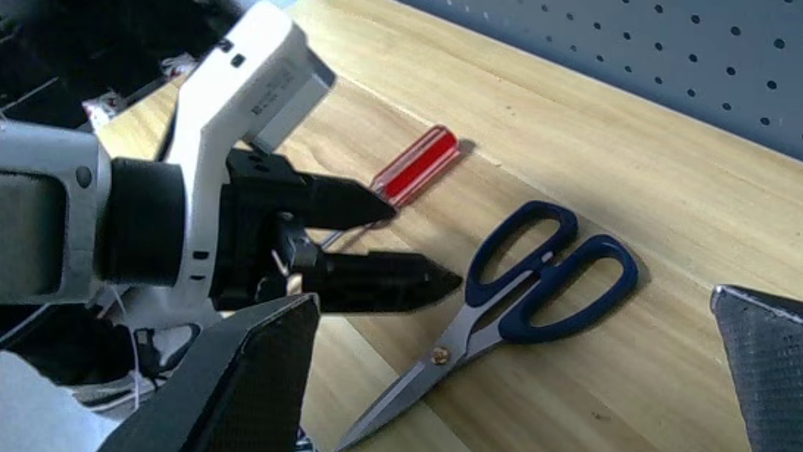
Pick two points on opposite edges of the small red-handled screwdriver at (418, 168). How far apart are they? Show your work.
True size ≈ 2.6 cm
Edge pixels: (404, 152), (430, 182)
Size in pixels = √((430 − 404)² + (182 − 152)²) = 40 px
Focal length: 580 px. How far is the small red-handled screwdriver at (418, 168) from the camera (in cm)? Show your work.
Depth = focal length × true size / size in pixels = 580 × 2.6 / 40 = 37.7 cm
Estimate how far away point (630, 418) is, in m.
0.258
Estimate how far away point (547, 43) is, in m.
0.455
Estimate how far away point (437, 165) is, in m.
0.391
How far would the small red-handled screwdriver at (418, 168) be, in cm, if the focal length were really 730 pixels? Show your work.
Depth = focal length × true size / size in pixels = 730 × 2.6 / 40 = 47.5 cm
